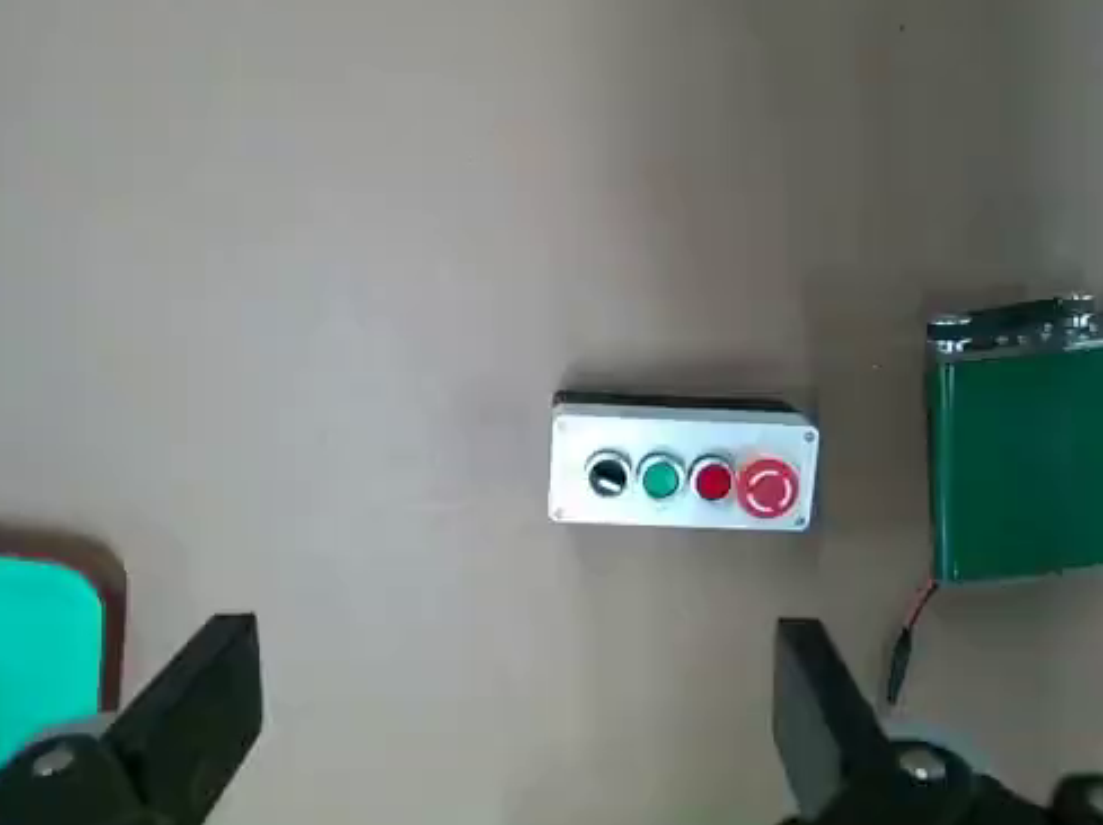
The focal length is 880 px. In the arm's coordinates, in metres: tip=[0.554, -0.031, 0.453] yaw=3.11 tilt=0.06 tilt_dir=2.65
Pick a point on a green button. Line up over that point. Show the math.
Green button: at (659, 481)
Going straight down, the gripper lands at: (533, 320)
Gap right in the image: about 0.078 m
Gap up in the image: about -0.093 m
Image right, in the arm's axes = (cos(yaw), sin(yaw)) = (cos(3.11), sin(3.11)) = (-1.000, 0.032)
Image up, in the arm's axes = (-sin(yaw), cos(yaw)) = (-0.032, -1.000)
Move = gap right * image right + gap up * image up = 0.078 * (-1.000, 0.032) + (-0.093) * (-0.032, -1.000) = (-0.075, 0.095) m
Goal = tip + move = (0.554, -0.031) + (-0.075, 0.095) = (0.479, 0.064) m
Length of the move = sqrt((-0.075)^2 + 0.095^2) = 0.121 m
Lined up before moving (within 0.02 m)? 0.121 >= 0.02, so no
